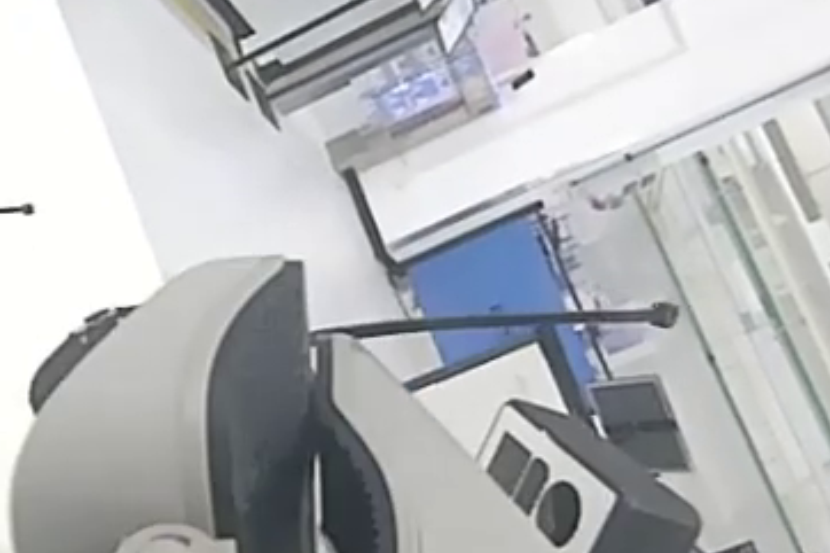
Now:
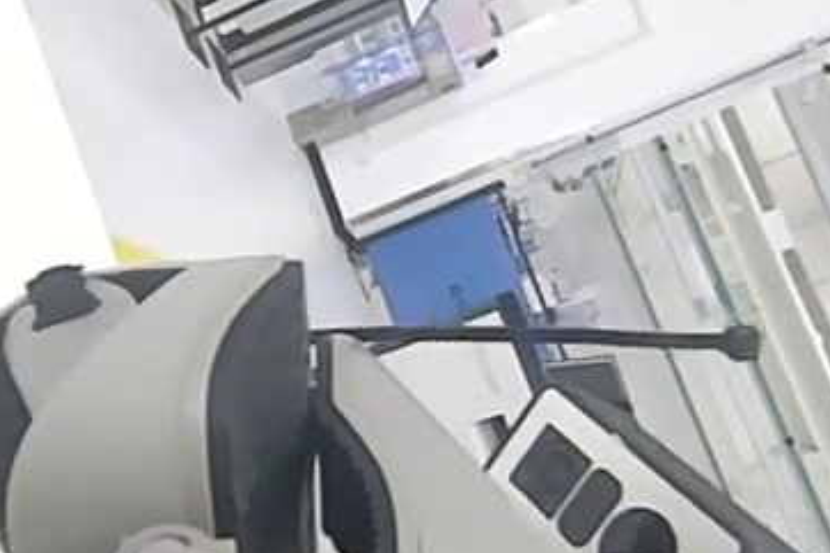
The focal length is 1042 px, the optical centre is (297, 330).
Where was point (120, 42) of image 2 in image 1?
[164, 80]
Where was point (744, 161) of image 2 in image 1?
[787, 172]
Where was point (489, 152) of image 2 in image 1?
[527, 172]
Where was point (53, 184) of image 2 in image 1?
[126, 253]
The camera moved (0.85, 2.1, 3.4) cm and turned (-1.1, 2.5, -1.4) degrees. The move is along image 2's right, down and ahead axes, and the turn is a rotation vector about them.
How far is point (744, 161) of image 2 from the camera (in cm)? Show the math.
Match in image 1: (787, 172)
Lens distortion: small
With the camera's turn undone = (787, 172) rotated by (1.1, -2.5, 1.4) degrees = (738, 166)
Parallax in x = 738 - 744 = -6 px, too small to triangulate
Depth ≈ 504.4 cm
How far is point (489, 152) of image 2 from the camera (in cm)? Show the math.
Match in image 1: (527, 172)
Lens distortion: small
With the camera's turn undone = (527, 172) rotated by (1.1, -2.5, 1.4) degrees = (484, 158)
Parallax in y = 158 - 152 = 6 px, too small to triangulate
Depth ≈ 370.4 cm
